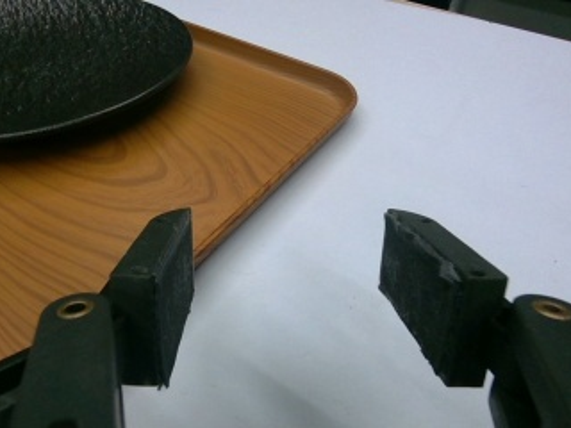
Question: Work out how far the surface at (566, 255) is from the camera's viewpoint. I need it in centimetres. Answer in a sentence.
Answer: Seen from the camera, the surface at (566, 255) lies at a depth of 19.0 cm.

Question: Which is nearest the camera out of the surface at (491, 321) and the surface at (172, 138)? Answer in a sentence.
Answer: Out of the surface at (491, 321) and the surface at (172, 138), closest to the camera is the surface at (491, 321).

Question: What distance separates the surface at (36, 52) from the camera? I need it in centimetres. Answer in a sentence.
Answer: The photo places the surface at (36, 52) at a depth of 25.6 cm.

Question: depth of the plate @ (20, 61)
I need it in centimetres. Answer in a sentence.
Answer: The z-distance from the camera to the plate @ (20, 61) is 24.6 cm.

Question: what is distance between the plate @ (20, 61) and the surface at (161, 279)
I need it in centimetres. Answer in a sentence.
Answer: The actual distance between the plate @ (20, 61) and the surface at (161, 279) is close to 26.1 cm.

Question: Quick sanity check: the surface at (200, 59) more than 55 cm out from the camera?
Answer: No

